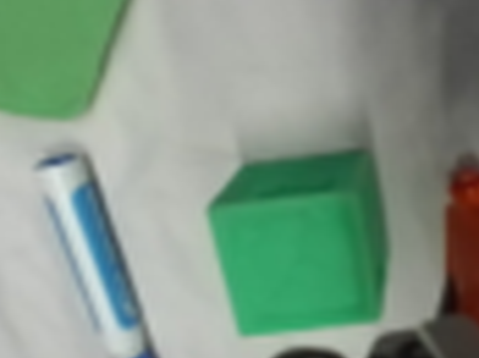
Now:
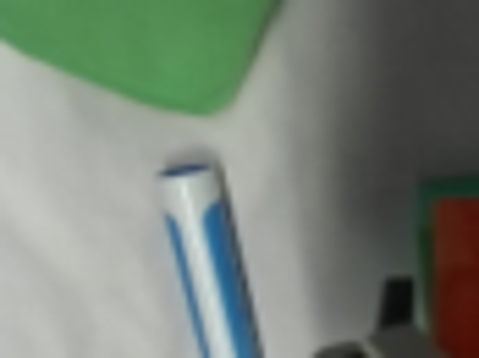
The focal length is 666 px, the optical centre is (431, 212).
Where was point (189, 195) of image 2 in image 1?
[61, 181]
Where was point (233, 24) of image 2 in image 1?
[78, 52]
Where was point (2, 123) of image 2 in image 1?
out of view
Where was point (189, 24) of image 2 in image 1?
[41, 55]
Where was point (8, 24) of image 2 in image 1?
out of view
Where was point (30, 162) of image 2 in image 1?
out of view
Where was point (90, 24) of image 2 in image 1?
out of view
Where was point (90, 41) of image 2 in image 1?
out of view
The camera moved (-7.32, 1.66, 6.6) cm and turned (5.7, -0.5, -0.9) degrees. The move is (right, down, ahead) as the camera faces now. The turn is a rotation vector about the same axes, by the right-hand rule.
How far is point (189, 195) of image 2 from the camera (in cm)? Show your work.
In image 1: (61, 181)
Lens distortion: small
With the camera's turn undone = (61, 181) rotated by (-5.7, 0.5, 0.9) degrees = (69, 242)
Shift in x = 69 - 189 = -120 px
Pixels from centre = 69 - 431 = -362 px
Depth = (focal length × move right - pixels from centre × move ahead) / shift = (666 × (-7.32) - (-362) × 6.6) / (-120) = (-4875.12 - (-2389.2)) / (-120) = -2485.92 / (-120) = 20.7 cm
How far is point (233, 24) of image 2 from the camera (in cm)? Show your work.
In image 1: (78, 52)
Lens distortion: small
With the camera's turn undone = (78, 52) rotated by (-5.7, 0.5, 0.9) degrees = (94, 116)
Shift in x = 94 - 233 = -139 px
Pixels from centre = 94 - 431 = -337 px
Depth = (focal length × move right - pixels from centre × move ahead) / shift = (666 × (-7.32) - (-337) × 6.6) / (-139) = (-4875.12 - (-2224.2)) / (-139) = -2650.92 / (-139) = 19.1 cm
